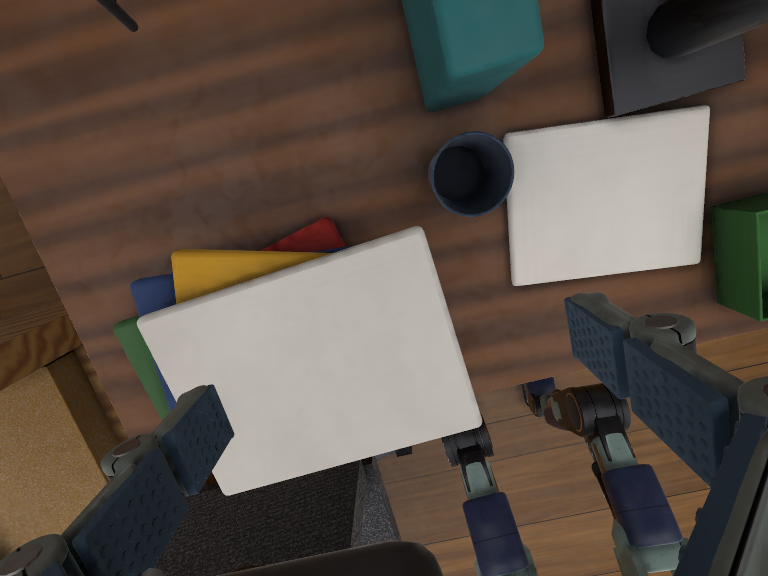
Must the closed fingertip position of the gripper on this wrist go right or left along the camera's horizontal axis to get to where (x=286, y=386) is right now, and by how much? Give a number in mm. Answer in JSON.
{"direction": "left", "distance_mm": 93}

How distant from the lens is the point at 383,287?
371mm

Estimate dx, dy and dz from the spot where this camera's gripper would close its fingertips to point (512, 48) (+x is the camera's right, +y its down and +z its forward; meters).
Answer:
(0.073, -0.173, 0.086)

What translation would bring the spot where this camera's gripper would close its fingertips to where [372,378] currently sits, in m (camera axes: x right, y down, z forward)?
(-0.013, 0.051, 0.225)

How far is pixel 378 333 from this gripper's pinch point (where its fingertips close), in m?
0.214

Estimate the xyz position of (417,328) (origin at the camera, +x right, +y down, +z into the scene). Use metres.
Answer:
(0.030, 0.036, 0.381)

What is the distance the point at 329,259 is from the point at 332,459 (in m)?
0.197

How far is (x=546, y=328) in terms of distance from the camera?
0.493 m

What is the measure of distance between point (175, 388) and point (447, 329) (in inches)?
10.10

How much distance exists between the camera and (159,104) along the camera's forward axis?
1.430ft

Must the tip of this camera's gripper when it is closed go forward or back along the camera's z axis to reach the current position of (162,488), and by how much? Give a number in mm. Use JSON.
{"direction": "back", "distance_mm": 39}

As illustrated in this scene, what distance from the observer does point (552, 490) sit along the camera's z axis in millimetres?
1453

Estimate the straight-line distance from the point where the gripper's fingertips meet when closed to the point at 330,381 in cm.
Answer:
23.9

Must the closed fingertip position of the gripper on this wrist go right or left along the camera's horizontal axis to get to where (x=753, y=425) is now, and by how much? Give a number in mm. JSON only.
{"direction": "right", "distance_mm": 67}

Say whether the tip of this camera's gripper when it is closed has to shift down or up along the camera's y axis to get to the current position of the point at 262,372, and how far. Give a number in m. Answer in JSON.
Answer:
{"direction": "down", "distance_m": 0.045}

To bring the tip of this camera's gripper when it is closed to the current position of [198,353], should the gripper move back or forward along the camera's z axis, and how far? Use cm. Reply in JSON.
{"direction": "forward", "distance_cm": 22.2}

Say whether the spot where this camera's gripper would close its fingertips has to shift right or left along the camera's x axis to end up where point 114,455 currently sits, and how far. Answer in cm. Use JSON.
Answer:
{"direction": "left", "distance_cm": 8.6}

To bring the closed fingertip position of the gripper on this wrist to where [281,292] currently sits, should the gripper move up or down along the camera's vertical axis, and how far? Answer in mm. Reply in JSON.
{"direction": "up", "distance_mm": 28}

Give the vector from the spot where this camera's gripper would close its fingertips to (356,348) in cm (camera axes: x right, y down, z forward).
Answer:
(-2.7, 2.2, 21.8)

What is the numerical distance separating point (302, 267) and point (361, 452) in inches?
7.41
